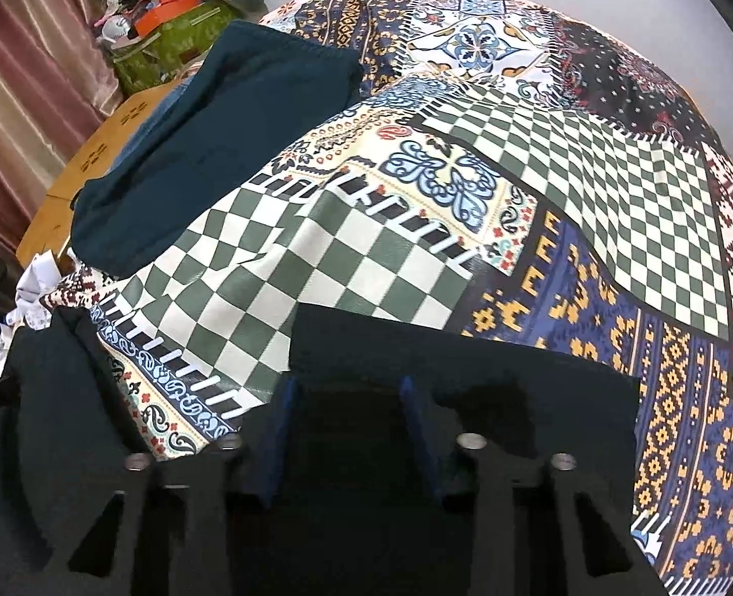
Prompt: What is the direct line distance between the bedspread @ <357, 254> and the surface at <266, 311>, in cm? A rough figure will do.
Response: about 4 cm

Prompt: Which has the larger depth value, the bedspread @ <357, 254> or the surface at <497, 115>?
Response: the surface at <497, 115>

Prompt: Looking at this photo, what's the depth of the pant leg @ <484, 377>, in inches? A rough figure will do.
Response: about 4 in

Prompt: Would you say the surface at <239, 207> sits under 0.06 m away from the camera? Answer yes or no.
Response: no

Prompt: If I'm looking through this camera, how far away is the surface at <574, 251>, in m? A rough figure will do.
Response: about 0.13 m

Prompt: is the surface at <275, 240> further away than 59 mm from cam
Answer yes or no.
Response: yes

